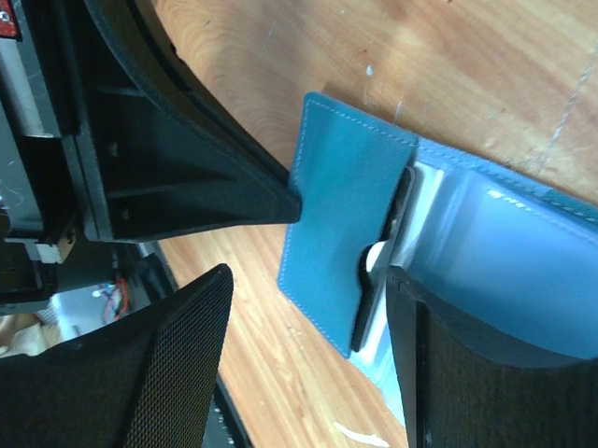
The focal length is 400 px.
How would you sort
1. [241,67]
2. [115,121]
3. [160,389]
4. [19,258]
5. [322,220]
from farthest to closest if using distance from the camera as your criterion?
[19,258]
[241,67]
[322,220]
[115,121]
[160,389]

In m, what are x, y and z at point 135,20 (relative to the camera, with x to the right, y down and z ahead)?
(-0.055, -0.069, 0.138)

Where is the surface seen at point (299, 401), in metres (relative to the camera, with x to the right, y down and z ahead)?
(0.001, 0.098, 0.222)

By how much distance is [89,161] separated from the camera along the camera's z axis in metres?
0.14

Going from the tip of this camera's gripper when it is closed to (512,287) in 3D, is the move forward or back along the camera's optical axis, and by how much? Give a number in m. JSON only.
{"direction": "back", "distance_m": 0.036}

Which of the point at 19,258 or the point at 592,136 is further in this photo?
the point at 19,258

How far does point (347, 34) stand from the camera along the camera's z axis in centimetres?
15.8

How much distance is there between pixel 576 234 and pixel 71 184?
0.538 ft

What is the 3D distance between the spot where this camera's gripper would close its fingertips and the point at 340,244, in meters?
0.02

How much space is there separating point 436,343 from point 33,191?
0.13 metres

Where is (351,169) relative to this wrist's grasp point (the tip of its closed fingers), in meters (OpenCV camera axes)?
(0.017, -0.040, 0.005)

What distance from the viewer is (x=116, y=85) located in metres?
0.13

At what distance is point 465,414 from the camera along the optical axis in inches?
2.49

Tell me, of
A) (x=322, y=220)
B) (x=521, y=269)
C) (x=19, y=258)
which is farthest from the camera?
(x=19, y=258)

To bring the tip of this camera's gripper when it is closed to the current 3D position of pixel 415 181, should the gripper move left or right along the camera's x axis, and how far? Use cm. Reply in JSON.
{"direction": "right", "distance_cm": 3.6}

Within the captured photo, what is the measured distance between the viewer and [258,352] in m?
0.25

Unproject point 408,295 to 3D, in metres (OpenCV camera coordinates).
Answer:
(0.030, 0.019, 0.107)

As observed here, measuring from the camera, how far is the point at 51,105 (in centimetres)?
11.9

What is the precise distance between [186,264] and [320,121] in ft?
0.64

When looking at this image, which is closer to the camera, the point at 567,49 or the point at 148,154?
the point at 567,49

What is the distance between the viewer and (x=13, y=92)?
0.12 metres

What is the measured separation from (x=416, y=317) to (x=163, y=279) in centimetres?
31.1

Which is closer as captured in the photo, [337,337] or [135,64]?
[135,64]

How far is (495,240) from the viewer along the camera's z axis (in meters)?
0.12

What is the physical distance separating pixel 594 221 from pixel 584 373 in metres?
0.08

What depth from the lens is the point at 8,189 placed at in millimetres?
133

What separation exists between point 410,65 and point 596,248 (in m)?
0.08
